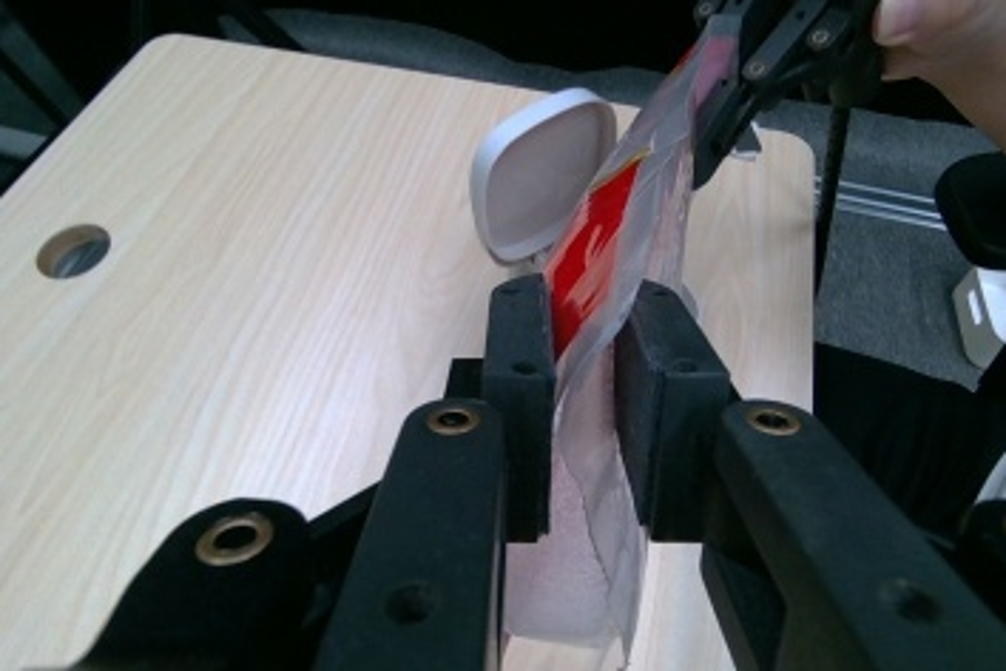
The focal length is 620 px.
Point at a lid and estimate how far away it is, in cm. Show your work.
Pixel: (541, 152)
Opposite edges: (486, 247), (581, 89)
Size in the image = √((581 - 486)² + (247 - 89)²) = 184 px
Physical size ≈ 7.8 cm
Depth = focal length · physical size / size in the image = 620 · 7.8 / 184 = 26.3 cm
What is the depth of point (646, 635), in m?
0.310
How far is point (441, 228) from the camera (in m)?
0.448
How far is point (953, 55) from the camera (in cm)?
29.4
